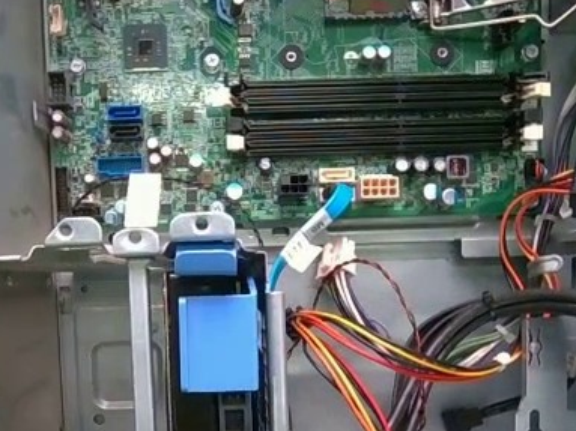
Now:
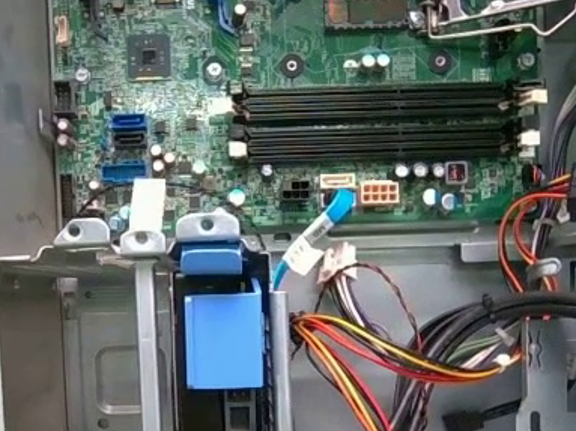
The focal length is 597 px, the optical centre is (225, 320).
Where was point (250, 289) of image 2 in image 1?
[245, 289]
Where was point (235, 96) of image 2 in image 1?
[233, 88]
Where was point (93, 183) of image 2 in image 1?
[89, 177]
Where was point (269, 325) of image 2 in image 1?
[265, 324]
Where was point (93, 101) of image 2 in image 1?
[89, 92]
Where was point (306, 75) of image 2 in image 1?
[305, 67]
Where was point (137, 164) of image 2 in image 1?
[133, 157]
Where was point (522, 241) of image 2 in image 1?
[523, 236]
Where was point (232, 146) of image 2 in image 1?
[229, 139]
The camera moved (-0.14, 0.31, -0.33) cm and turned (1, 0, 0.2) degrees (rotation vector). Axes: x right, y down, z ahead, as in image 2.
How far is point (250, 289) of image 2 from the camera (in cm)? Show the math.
Same point in image 1: (245, 289)
Lens distortion: small
With the camera's turn undone = (245, 289) rotated by (-1, 0, -0.2) degrees = (245, 299)
Shift in y = 299 - 289 = 10 px
Pixels from centre = 299 - 320 = -21 px
Depth = (focal length * move down - pixels from centre * move ahead) / shift = (597 * 0.31 - (-21) * (-0.33)) / 10 = (185.07 - 6.93) / 10 = 178.14 / 10 = 17.8 cm
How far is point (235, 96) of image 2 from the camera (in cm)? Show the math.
Same point in image 1: (233, 88)
Lens distortion: small
With the camera's turn undone = (233, 88) rotated by (-1, 0, -0.2) degrees = (232, 100)
Shift in y = 100 - 96 = 4 px, too small to triangulate
Depth ~ 29.1 cm
